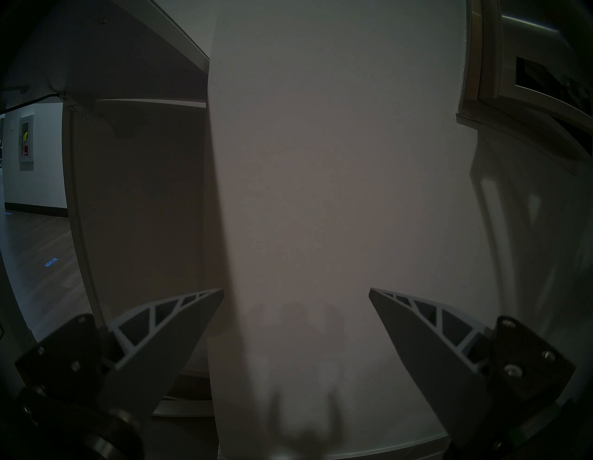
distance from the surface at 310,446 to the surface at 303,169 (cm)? 46.7 cm
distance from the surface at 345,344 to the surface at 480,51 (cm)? 39.1 cm
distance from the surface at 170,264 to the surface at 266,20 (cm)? 42.6 cm
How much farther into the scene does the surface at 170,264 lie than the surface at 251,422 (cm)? 11.6 cm
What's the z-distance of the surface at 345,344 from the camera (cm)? 29.7 cm
